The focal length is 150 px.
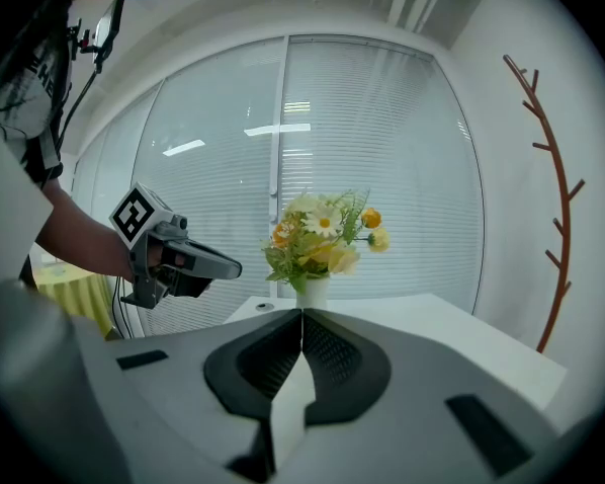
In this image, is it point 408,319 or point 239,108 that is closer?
point 408,319

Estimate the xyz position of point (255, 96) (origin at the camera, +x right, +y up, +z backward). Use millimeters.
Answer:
(-251, 783, -608)

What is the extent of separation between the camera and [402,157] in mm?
584

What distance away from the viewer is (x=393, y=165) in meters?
0.590

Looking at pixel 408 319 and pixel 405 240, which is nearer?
pixel 408 319

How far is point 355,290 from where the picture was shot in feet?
2.048

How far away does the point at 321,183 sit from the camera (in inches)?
24.38

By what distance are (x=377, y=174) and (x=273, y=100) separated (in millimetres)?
646

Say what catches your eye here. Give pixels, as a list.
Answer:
- white vase (313,291)

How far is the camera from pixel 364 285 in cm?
62.0

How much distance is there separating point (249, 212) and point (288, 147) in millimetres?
344

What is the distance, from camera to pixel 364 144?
0.595 metres

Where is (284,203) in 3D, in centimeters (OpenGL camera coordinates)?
(-7.5, 16.5, -63.0)

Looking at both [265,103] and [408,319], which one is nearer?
[408,319]

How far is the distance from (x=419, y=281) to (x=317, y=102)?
997 mm

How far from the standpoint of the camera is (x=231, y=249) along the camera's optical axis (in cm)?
64.5

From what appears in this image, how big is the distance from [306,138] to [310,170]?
166 millimetres

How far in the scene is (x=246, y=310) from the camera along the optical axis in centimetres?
52.4
